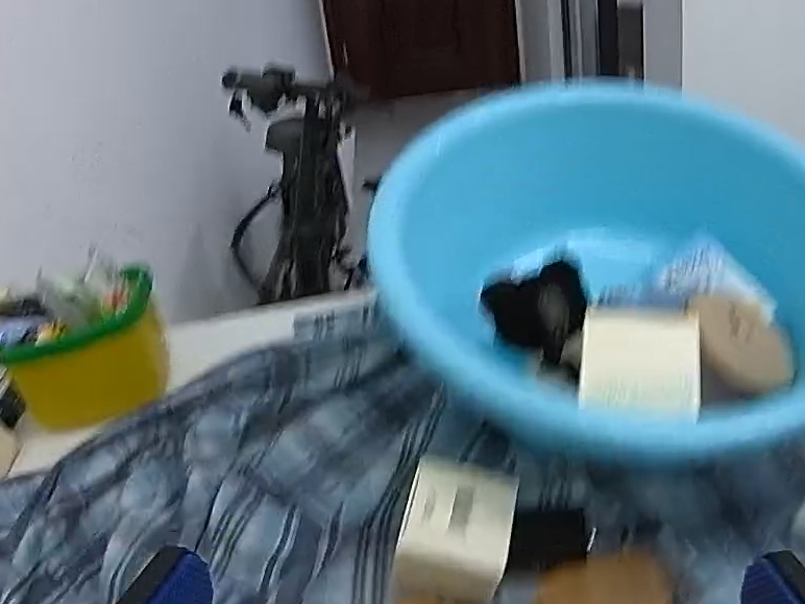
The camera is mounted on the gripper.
Prompt: Does the small box at pixel (457, 523) fit in 8 cm of space side to side?
Response: yes

Prompt: depth of the bike
Response: around 113.5 cm

Prompt: which of the blue bowl and the small box at pixel (457, 523) does the camera see from farther away
Response: the blue bowl

